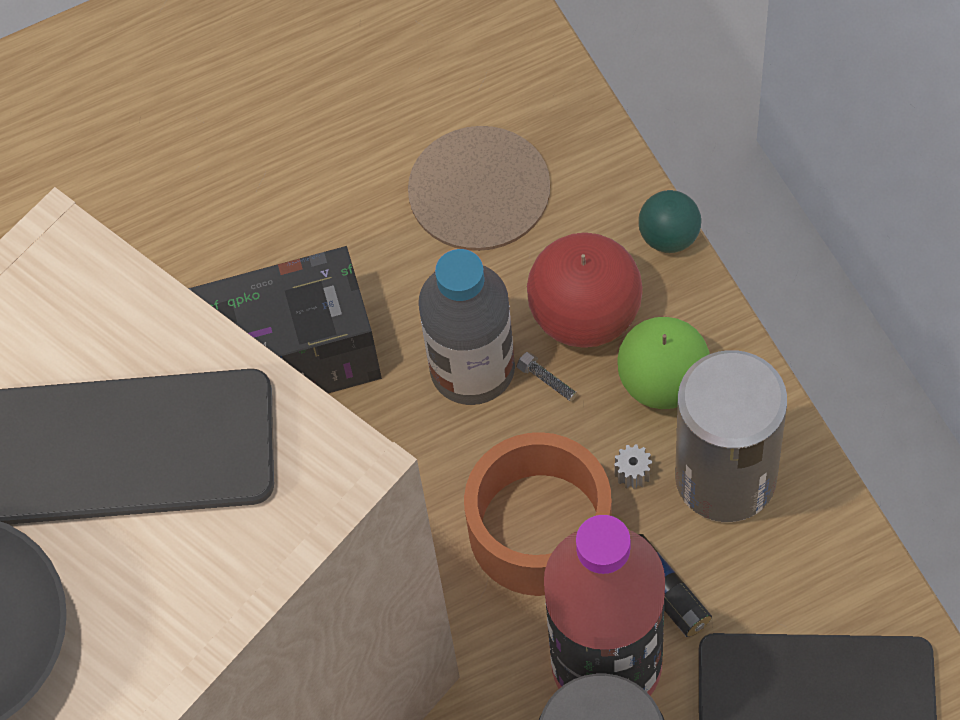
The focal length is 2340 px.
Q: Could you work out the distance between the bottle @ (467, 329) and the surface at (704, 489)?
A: ~0.6 feet
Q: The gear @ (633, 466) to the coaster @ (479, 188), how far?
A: ~0.8 feet
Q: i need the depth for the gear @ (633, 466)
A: ~5.0 feet
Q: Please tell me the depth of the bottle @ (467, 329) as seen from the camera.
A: ~4.8 feet
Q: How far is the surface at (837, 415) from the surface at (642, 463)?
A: ~2.6 feet
